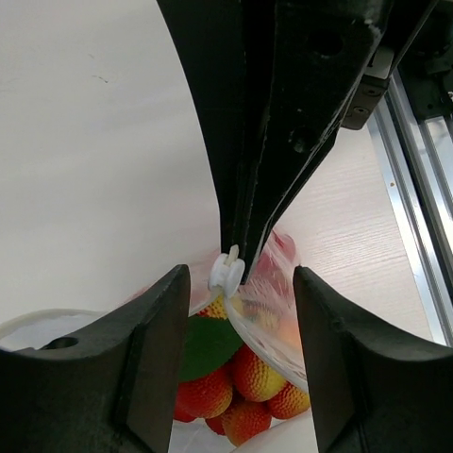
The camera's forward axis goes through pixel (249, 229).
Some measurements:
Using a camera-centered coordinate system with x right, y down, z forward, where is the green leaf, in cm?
(-2.2, 6.4, 21.5)

